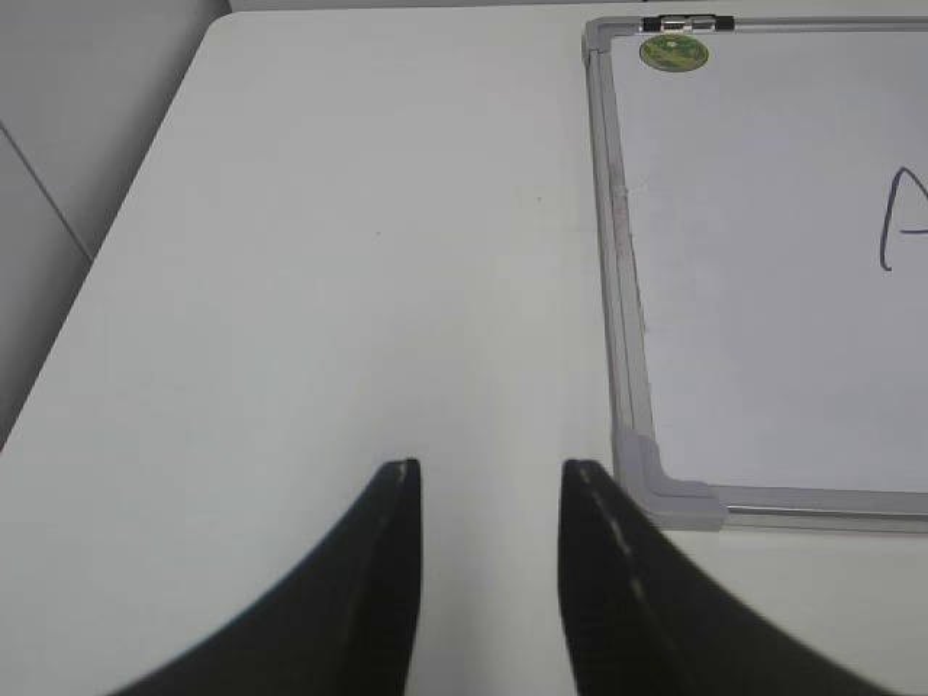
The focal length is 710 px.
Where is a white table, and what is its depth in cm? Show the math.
Location: (364, 261)
Endpoints: (54, 350), (603, 350)
Size in pixels = 603 - 54 = 549 px
True size ≈ 33.4 cm
Distance from the camera = focal length · true size / size in pixels = 710 · 33.4 / 549 = 43.2 cm
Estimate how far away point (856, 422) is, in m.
0.38
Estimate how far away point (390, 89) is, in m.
0.60
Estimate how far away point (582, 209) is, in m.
0.50
